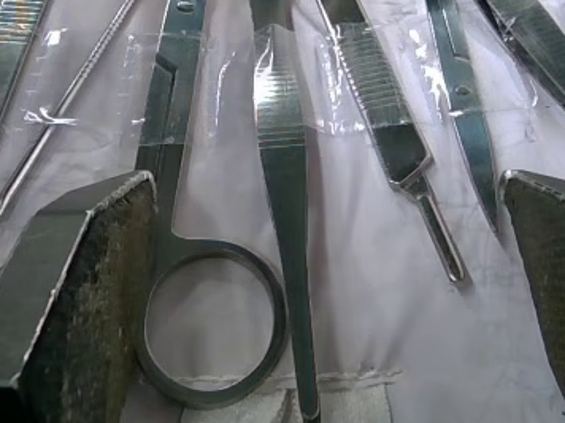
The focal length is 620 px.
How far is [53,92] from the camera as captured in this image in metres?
0.12

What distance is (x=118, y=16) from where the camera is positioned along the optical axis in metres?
0.13

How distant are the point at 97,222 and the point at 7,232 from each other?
1.29 inches

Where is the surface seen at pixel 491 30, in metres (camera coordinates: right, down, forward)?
(0.044, -0.038, 0.128)

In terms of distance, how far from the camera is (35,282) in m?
0.06

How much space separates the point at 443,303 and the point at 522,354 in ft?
0.04

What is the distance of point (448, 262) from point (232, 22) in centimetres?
6.8

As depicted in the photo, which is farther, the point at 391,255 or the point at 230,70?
the point at 230,70

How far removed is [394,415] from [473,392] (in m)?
0.01

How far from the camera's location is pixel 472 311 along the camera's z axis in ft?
0.30

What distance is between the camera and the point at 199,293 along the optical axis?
9.6 cm

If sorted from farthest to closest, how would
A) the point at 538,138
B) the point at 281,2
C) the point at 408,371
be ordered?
the point at 281,2, the point at 538,138, the point at 408,371

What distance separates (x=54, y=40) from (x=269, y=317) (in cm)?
7.3

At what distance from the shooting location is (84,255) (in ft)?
0.22

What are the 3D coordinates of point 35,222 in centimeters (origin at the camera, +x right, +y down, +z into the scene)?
(-2.8, 0.1, 6.9)

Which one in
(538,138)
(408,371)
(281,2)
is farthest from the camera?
(281,2)

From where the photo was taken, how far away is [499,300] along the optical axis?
0.09 metres

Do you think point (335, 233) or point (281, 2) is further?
point (281, 2)

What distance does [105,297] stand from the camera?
7.0 cm

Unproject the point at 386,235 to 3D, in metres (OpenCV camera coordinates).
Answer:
(0.017, 0.004, 0.101)

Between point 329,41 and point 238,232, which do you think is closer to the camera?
point 238,232

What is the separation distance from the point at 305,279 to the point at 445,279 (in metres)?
0.02

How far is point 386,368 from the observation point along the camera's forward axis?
0.294 feet
